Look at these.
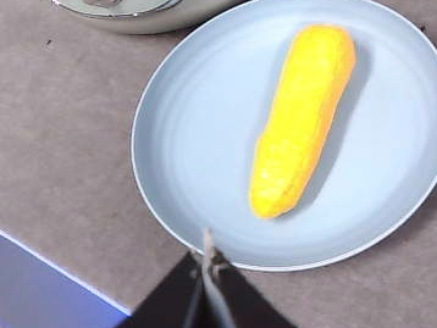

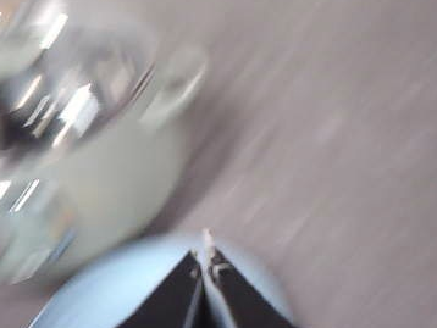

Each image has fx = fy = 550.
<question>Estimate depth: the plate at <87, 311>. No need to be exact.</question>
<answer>roughly 440 millimeters</answer>
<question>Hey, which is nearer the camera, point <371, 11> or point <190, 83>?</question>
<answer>point <190, 83></answer>
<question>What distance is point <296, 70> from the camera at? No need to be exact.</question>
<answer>roughly 668 millimeters</answer>
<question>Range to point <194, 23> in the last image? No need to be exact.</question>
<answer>roughly 793 millimeters</answer>
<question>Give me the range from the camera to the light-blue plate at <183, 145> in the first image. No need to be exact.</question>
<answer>roughly 374 millimeters</answer>
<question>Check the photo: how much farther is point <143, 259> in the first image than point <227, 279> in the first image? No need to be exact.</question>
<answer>roughly 238 millimeters</answer>
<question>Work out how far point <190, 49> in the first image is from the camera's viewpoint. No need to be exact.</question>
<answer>roughly 396 millimeters</answer>
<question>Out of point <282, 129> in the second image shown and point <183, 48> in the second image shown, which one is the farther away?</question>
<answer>point <183, 48> in the second image shown</answer>
